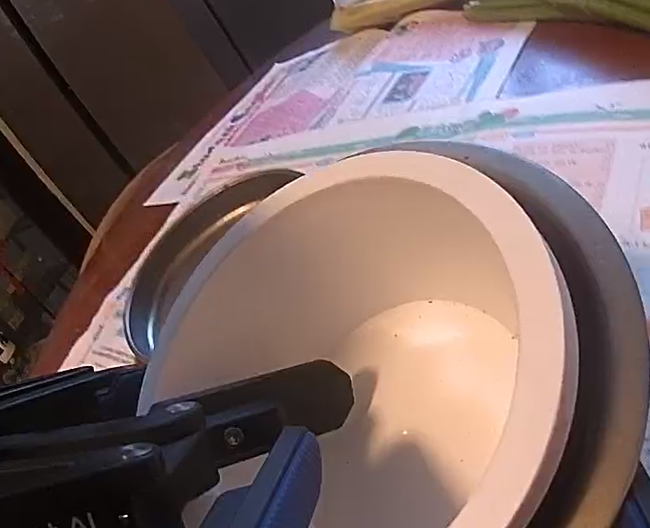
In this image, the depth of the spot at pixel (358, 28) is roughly 61.3 cm.
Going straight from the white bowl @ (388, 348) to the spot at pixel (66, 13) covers 122.4 cm.
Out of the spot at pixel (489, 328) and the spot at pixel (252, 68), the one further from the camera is the spot at pixel (252, 68).
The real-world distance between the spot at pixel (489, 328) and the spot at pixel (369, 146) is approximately 29.3 cm.
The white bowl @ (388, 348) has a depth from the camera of 15.4 cm.
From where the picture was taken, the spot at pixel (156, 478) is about 9.2 cm away.
